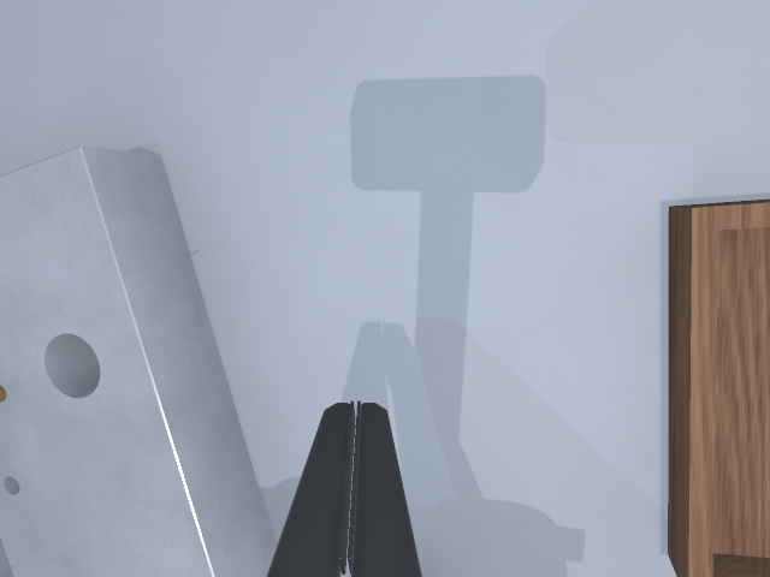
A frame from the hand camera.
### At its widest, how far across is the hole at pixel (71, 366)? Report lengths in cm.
about 2 cm

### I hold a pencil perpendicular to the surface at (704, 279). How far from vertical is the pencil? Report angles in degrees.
about 0 degrees

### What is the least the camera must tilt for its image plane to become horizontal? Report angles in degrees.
about 18 degrees

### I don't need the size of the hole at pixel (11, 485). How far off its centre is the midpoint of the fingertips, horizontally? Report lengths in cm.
about 15 cm

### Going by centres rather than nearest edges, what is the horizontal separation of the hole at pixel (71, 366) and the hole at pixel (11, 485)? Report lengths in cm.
about 6 cm

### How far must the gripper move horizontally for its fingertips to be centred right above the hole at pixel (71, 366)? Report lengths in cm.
about 10 cm

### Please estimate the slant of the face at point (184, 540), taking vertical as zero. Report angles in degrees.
about 90 degrees

